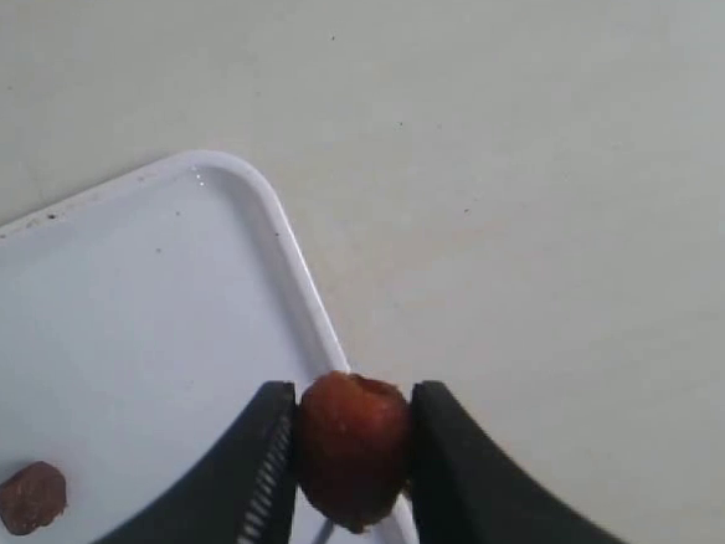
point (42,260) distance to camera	9.8 inches
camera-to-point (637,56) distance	9.4 inches
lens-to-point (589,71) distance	9.4 inches
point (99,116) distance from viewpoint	9.5 inches
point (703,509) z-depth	10.8 inches
